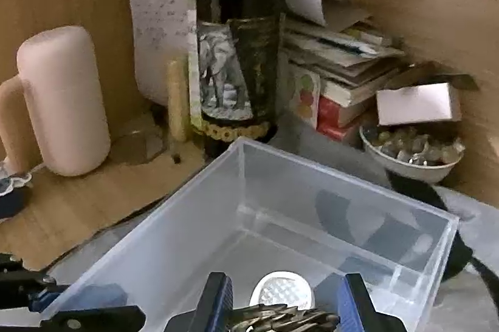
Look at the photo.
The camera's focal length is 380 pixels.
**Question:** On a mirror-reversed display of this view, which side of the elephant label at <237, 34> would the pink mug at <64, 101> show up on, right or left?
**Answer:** right

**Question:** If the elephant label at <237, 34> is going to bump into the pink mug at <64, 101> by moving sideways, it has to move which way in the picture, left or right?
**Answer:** left

